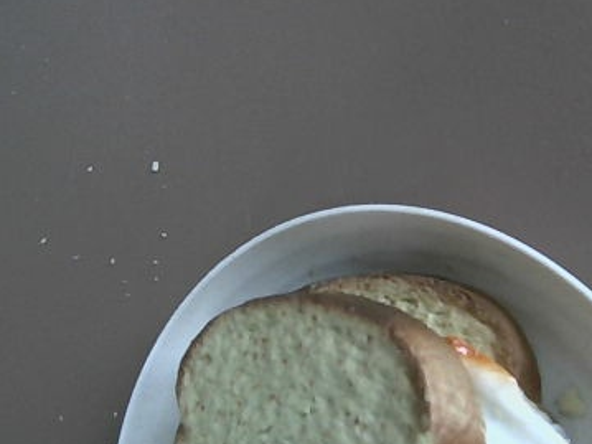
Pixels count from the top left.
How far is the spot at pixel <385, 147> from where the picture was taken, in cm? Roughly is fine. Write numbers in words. twenty-five centimetres
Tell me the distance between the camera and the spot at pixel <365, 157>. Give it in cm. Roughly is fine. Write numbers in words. twenty-five centimetres
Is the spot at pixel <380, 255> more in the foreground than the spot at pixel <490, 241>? no
